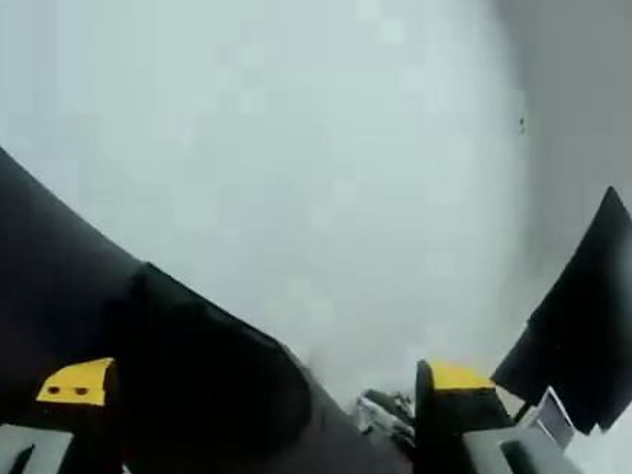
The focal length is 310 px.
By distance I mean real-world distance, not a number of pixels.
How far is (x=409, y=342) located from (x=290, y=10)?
55.57 inches

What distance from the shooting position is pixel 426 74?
0.854 meters

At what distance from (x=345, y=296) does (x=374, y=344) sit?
1.214ft

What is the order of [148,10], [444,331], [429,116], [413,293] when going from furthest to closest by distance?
[444,331], [413,293], [429,116], [148,10]

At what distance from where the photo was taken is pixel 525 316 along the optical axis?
8.139 feet

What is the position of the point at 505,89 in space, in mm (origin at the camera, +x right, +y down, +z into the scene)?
(1031, -751, 1265)

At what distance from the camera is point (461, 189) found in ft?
3.933

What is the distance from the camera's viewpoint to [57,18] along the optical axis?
0.893 ft

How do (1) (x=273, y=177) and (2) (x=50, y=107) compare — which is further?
(1) (x=273, y=177)

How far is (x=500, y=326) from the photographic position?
218.1cm

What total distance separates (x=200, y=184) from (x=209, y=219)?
7.6cm

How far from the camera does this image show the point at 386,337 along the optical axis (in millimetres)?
1219

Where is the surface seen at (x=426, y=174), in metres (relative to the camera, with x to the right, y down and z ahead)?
(0.388, -0.210, 1.006)

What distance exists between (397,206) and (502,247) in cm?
136.8

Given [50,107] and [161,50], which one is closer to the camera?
[50,107]

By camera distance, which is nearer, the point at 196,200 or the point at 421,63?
the point at 196,200

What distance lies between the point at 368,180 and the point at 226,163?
41.4 centimetres

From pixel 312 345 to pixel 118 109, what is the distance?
84.2 centimetres

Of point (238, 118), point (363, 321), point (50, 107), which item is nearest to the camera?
point (50, 107)

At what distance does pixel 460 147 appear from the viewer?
109.6cm

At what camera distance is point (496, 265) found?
74.38 inches

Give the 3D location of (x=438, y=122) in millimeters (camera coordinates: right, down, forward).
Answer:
(437, -388, 963)

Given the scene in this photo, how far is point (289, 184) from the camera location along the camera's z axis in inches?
26.99
